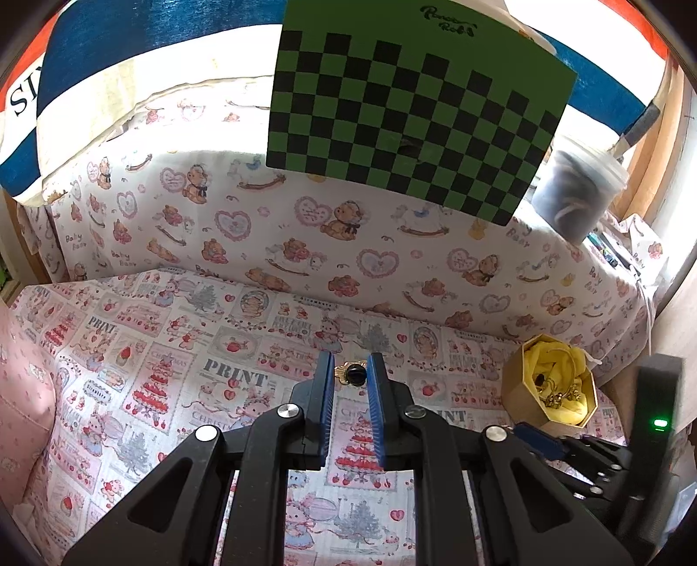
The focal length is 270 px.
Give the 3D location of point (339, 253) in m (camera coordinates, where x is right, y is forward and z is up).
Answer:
(-0.007, 0.228, 0.032)

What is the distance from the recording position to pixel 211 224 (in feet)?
0.711

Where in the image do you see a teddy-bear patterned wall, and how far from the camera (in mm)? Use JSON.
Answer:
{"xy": [305, 227], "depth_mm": 211}

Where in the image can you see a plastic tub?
(575,187)

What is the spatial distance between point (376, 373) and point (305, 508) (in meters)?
0.124

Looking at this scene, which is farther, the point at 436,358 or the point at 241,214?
the point at 436,358

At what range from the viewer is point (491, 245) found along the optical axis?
204 millimetres

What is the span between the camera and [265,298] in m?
0.256

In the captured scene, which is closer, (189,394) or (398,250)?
(189,394)

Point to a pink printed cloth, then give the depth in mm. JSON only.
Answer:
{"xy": [183, 348], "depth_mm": 197}

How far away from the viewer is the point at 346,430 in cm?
18.4

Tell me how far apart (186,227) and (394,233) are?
194mm

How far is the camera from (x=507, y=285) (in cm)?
23.2

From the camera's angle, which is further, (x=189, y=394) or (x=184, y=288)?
(x=184, y=288)

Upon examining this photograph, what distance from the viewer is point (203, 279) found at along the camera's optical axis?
0.257 meters

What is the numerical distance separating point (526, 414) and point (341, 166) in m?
0.263

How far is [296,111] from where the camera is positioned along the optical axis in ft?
0.418

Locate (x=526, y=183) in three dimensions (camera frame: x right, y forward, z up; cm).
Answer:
(12.0, 13.9, 7.2)

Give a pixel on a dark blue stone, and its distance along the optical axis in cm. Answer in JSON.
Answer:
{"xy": [354, 375], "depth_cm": 12.9}

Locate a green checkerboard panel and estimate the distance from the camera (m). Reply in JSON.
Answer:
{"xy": [405, 113], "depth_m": 0.123}

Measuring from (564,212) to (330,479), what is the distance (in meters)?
0.309

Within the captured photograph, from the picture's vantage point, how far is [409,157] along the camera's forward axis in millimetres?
143
